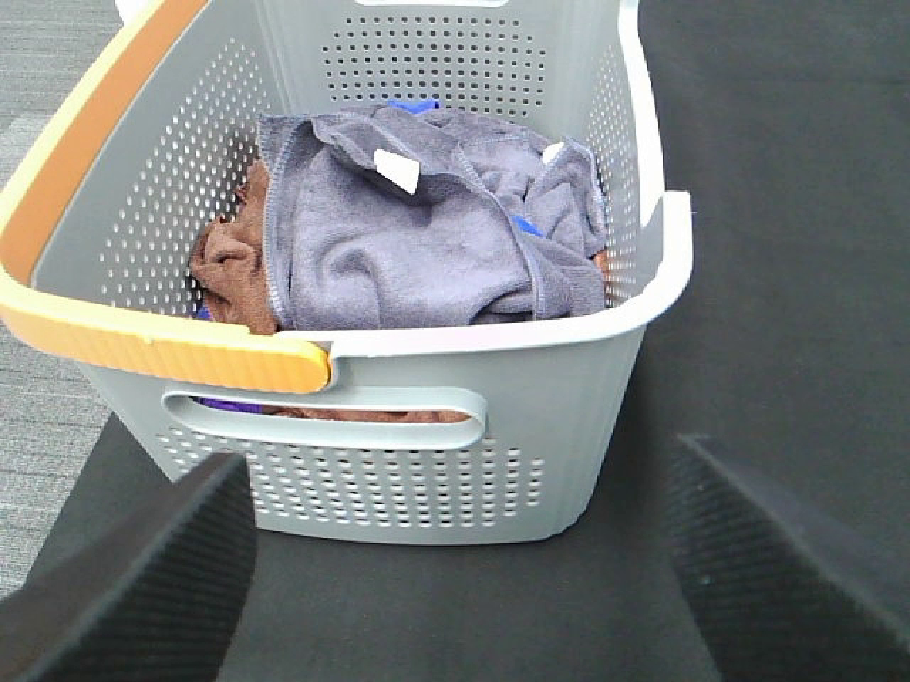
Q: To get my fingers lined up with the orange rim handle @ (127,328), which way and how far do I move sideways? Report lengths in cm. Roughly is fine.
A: left: 10
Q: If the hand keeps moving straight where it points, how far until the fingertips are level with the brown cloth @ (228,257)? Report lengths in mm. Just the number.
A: 295
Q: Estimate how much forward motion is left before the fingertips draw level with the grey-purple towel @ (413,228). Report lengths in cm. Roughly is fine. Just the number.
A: 33
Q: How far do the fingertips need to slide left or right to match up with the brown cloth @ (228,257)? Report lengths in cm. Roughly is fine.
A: left: 13
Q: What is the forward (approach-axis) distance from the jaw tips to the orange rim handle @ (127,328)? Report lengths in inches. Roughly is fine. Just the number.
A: 4
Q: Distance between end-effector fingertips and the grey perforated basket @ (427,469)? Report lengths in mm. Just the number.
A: 180
